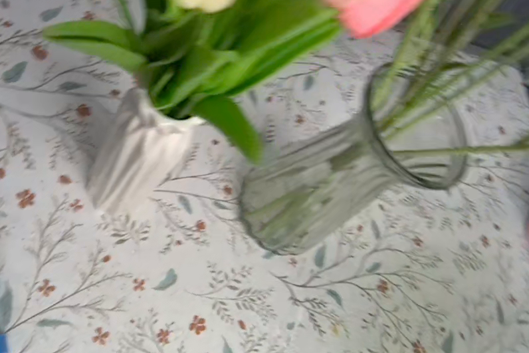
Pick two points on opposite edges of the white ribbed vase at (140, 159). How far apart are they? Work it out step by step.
Physical span ≈ 5.7 cm
Endpoints: (102, 141), (170, 174)
Span in pixels = sqrt((170 - 102)^2 + (174 - 141)^2) = 76 px
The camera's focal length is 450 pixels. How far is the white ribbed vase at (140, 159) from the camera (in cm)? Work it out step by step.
Depth = focal length * physical span / span in pixels = 450 * 5.7 / 76 = 33.8 cm
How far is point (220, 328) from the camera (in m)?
0.438
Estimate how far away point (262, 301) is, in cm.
46.7
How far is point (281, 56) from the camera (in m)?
0.245
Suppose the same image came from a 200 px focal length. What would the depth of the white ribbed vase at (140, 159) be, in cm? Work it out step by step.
Depth = focal length * physical span / span in pixels = 200 * 5.7 / 76 = 15.0 cm
